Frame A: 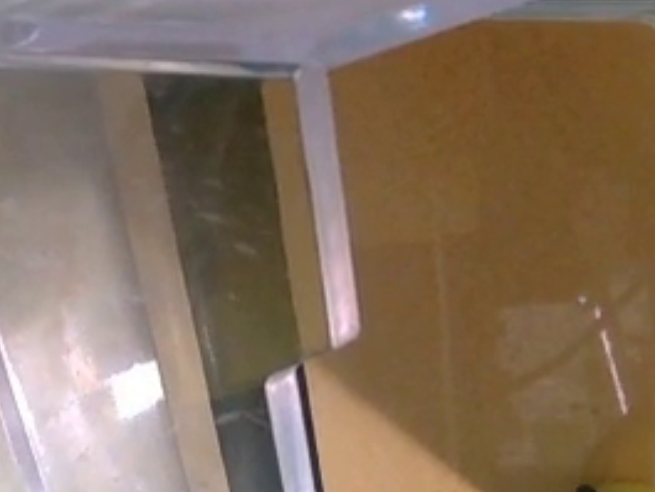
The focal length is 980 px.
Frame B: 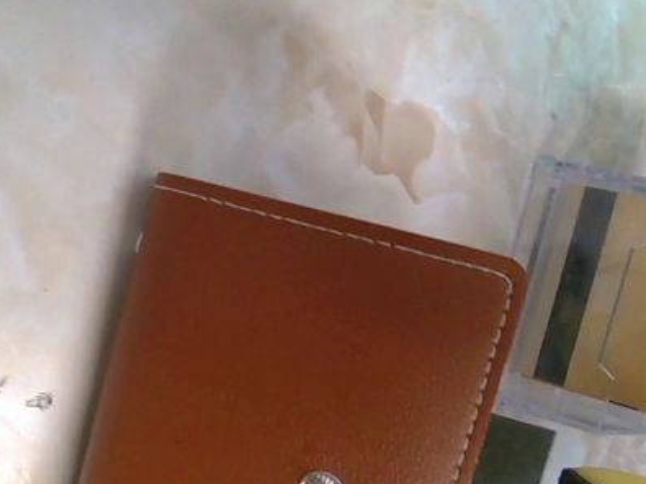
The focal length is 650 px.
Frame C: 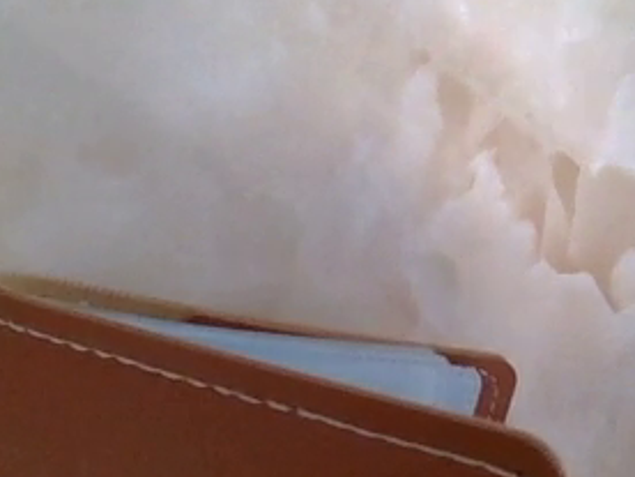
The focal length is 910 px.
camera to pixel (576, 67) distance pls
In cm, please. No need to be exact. 18 centimeters.
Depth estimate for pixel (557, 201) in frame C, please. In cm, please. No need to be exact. 18 centimeters.
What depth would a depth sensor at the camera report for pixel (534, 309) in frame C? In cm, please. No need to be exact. 18 centimeters.
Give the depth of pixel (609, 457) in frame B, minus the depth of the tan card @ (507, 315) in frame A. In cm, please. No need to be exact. 37 centimeters.
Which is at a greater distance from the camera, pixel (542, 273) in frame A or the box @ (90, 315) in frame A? The box @ (90, 315) in frame A.
